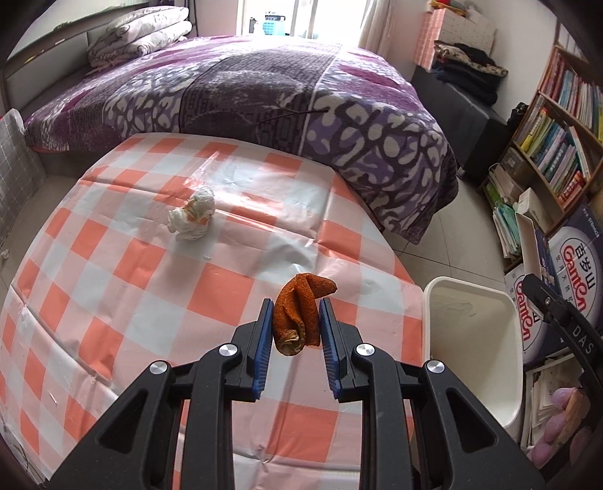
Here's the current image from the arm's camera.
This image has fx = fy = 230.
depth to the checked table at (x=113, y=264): 8.6 inches
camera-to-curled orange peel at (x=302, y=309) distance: 4.2 inches
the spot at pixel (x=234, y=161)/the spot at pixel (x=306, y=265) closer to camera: the spot at pixel (x=306, y=265)
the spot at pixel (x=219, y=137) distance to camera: 14.8 inches
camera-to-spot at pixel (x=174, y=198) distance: 10.6 inches
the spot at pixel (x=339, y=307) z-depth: 9.0 inches
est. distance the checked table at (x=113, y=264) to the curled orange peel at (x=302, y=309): 9.9 inches
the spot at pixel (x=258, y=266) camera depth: 9.5 inches
